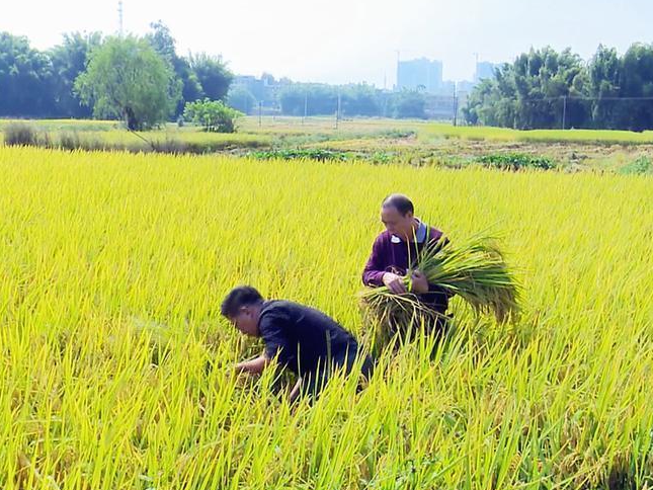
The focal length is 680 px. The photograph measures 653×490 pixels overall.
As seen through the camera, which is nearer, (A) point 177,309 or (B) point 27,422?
(B) point 27,422

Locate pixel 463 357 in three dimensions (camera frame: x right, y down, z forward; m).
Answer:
(0.45, 0.37, 2.21)

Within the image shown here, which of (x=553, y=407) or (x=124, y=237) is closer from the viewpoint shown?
(x=553, y=407)

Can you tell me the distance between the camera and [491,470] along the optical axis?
1.57 metres

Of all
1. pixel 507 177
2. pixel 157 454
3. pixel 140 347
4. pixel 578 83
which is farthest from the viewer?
pixel 578 83

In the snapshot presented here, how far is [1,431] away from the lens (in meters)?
1.78

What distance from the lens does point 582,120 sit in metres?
41.5

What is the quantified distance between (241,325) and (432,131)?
103 ft

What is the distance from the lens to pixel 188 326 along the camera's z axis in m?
2.80

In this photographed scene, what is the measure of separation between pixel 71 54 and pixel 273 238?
4863 cm

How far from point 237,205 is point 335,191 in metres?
1.57

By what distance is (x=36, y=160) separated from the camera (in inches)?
367

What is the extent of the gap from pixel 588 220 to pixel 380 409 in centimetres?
434

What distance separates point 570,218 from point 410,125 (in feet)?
130

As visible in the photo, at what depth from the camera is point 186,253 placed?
4.00 meters

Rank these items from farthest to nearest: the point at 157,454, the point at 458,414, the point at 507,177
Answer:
the point at 507,177
the point at 458,414
the point at 157,454

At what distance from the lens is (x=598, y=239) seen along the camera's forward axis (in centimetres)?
465

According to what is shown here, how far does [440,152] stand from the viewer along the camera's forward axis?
813 inches

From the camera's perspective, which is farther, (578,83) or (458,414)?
(578,83)

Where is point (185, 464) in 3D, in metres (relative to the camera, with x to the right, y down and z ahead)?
(-0.33, 0.51, 1.60)

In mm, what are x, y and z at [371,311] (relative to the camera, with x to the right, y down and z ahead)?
(175, 259, 2655)

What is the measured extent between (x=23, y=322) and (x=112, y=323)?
0.35 meters

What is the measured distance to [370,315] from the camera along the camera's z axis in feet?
8.72
